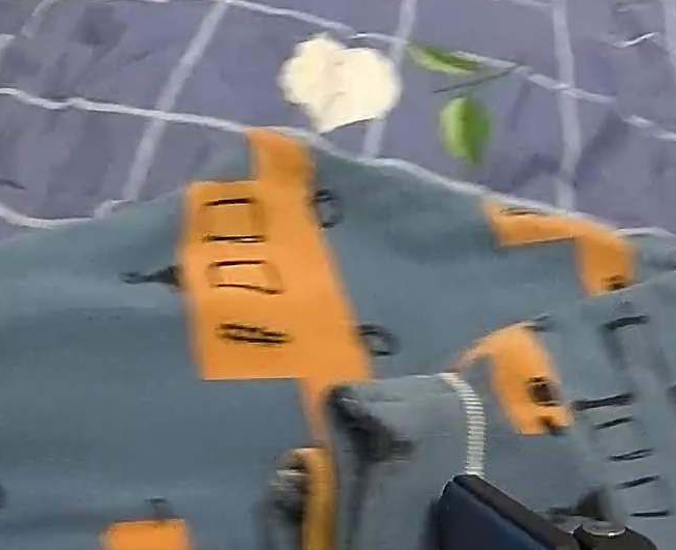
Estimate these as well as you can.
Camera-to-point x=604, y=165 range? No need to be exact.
0.26 m
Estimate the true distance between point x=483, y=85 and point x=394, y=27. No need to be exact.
0.04 m
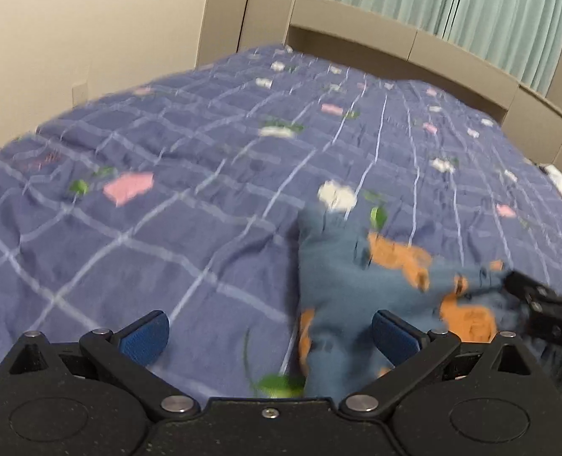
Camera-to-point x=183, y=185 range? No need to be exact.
0.27 m
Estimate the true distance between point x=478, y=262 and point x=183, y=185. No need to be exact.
0.30 m
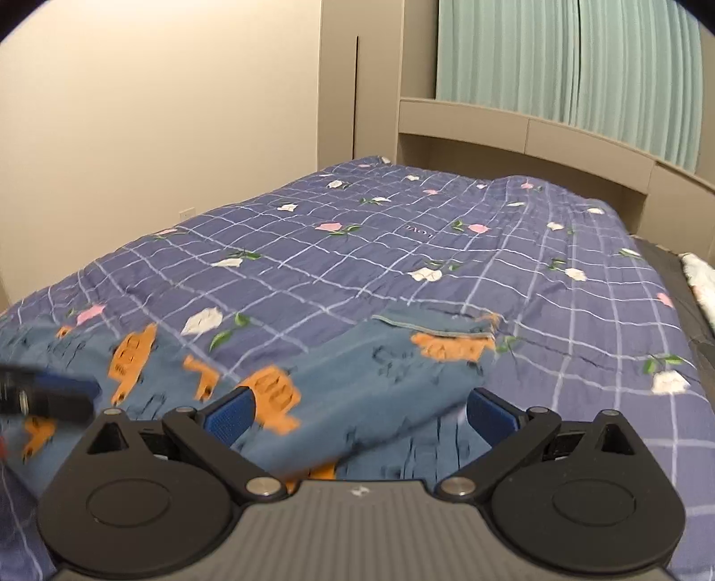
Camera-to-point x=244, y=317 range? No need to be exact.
0.35 m
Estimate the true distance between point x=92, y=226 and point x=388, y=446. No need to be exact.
1.40 m
